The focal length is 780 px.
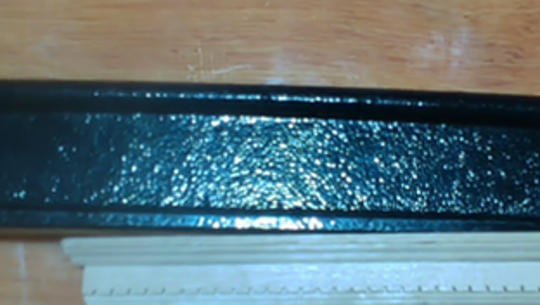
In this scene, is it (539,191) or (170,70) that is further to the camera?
(170,70)

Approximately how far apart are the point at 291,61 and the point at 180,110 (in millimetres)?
42

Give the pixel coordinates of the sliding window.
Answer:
(366, 302)

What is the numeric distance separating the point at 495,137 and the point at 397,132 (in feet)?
0.098

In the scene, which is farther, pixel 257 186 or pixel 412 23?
pixel 412 23

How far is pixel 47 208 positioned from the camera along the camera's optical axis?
0.228m

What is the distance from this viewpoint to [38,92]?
0.237 meters

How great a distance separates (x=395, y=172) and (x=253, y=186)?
0.042m

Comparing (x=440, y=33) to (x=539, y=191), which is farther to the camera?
(x=440, y=33)

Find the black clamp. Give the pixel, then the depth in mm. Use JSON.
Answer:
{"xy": [218, 163], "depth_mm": 232}

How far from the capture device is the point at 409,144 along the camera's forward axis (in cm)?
23.3

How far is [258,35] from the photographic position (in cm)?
25.5

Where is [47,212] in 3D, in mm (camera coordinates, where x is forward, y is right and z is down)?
(225, -63, 17)

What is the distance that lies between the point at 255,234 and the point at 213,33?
0.071m

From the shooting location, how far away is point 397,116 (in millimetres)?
234

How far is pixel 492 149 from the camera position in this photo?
0.763ft

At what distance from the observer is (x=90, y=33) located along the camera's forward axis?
25.6 centimetres

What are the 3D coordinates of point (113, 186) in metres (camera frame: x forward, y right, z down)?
(0.231, -0.046, 0.010)

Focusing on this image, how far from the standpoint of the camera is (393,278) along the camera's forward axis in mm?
210
